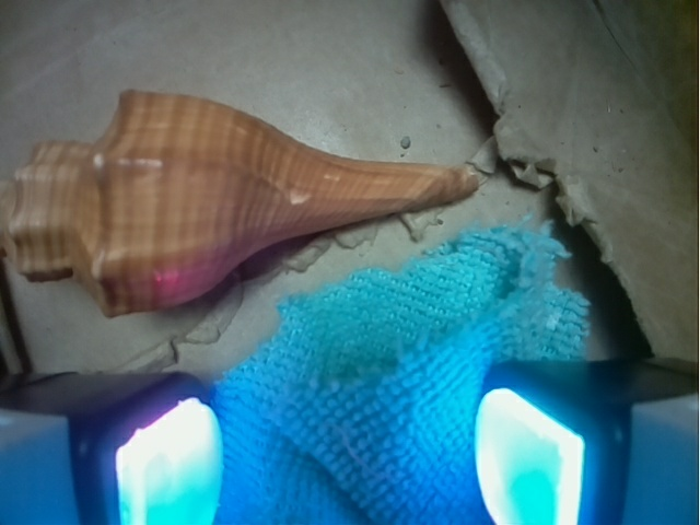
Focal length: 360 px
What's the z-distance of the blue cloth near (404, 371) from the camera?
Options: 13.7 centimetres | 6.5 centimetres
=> 6.5 centimetres
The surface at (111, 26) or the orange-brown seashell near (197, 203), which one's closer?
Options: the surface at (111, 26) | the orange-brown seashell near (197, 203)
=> the orange-brown seashell near (197, 203)
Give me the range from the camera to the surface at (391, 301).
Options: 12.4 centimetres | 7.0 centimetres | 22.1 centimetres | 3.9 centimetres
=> 7.0 centimetres
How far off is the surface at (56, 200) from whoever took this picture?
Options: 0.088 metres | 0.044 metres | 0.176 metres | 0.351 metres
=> 0.044 metres
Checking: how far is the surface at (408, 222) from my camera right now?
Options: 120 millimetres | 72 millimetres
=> 72 millimetres
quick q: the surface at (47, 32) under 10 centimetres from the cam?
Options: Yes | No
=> Yes
